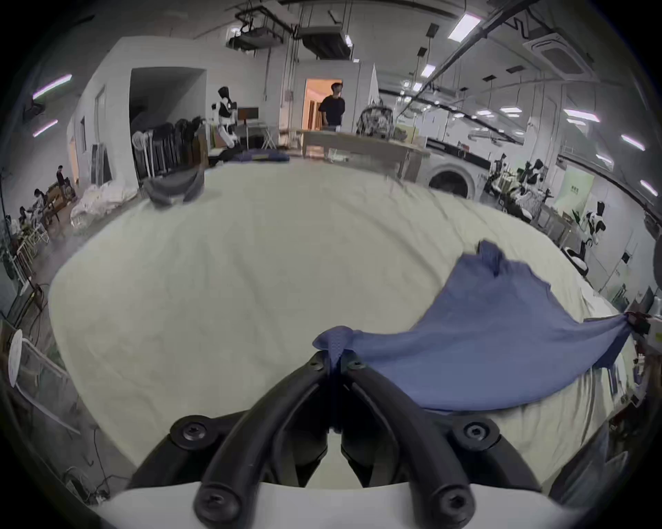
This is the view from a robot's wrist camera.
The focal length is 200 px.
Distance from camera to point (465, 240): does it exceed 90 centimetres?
No
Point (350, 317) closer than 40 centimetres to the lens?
Yes
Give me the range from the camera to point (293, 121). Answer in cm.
Point (293, 121) sits about 508.8 centimetres away.
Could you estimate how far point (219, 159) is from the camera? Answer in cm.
Its depth is about 275.1 centimetres.
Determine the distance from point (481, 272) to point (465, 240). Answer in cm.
approx 14.3 centimetres
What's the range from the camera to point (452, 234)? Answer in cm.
The depth is 45.2 centimetres.
